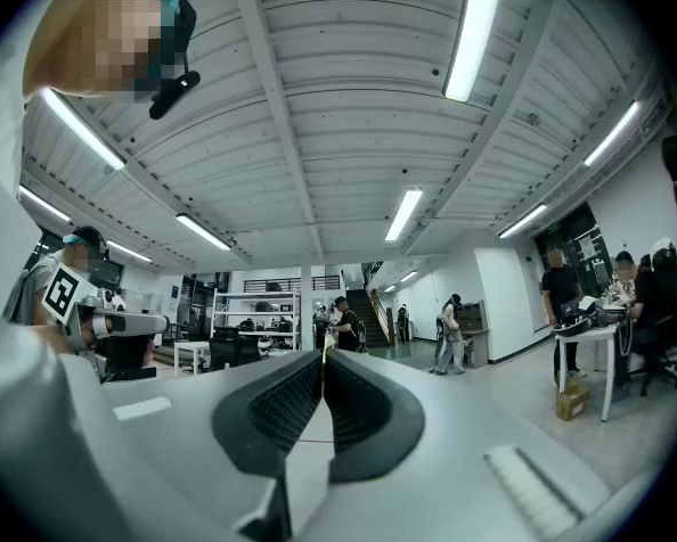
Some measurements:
- How far does the point at <222, 342> lie from the point of view of this shot?
- 1.99 m
- Looking at this photo, would you say the point at <433, 236> is nearer to the camera than the point at <219, 153>?
- no
- What's the range from the camera to the point at <315, 132>?
- 1.42 m
- Is the point at <303, 300> more distant from the camera than 8 m?
- no
- Tell me which of the point at <470, 196> and the point at <383, 145> sits nearer to the lens.
- the point at <383, 145>
- Tell me how far it is between the point at <470, 196> and the point at <303, 300>.
- 3.91 m
